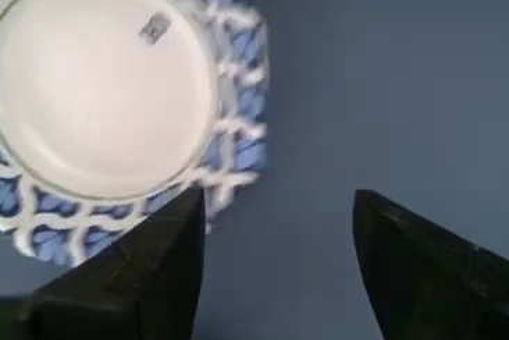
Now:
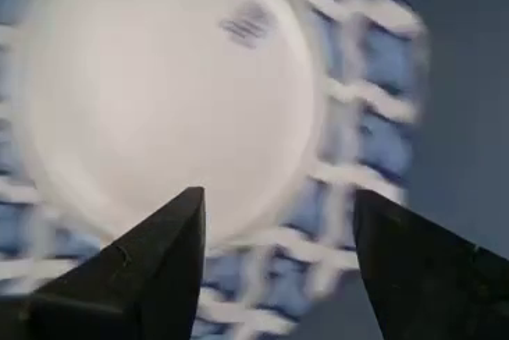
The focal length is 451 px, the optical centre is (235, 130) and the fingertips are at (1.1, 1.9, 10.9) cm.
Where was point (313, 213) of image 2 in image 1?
[215, 152]
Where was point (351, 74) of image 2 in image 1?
[225, 56]
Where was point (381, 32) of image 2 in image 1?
[239, 26]
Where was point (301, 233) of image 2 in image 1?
[211, 167]
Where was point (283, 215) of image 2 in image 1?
[201, 158]
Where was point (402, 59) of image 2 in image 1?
[254, 42]
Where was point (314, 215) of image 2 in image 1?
[216, 152]
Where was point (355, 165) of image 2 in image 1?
[236, 116]
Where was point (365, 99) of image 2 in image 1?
[237, 72]
